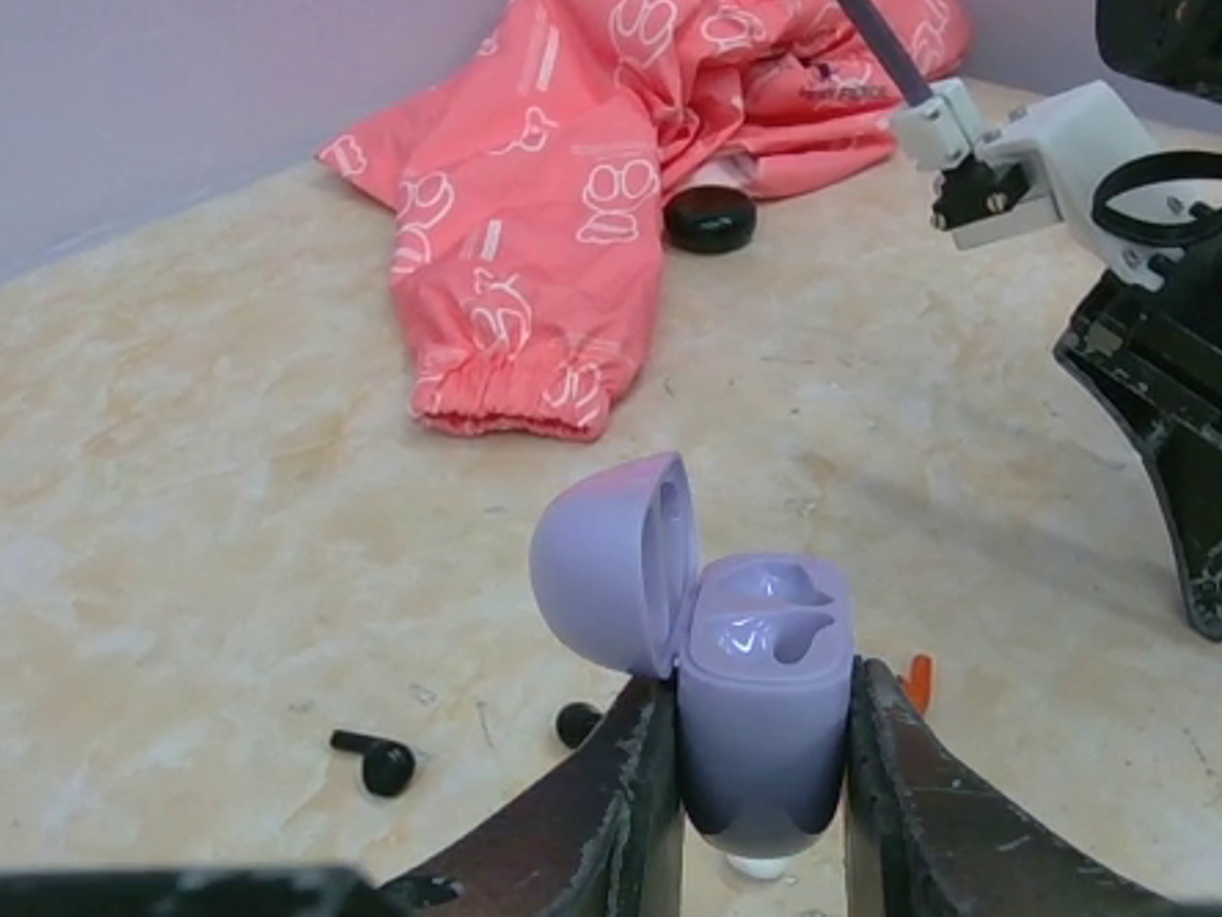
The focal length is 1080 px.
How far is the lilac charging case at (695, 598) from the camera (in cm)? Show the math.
True size ≈ 4.7 cm
Edges: (602, 471), (838, 793)
Apparent size = sqrt((838 - 602)^2 + (793 - 471)^2) = 399 px
Depth = focal length * true size / apparent size = 1080 * 4.7 / 399 = 12.7 cm
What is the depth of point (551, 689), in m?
0.345
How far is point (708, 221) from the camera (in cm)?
55.2
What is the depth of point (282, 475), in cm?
42.9
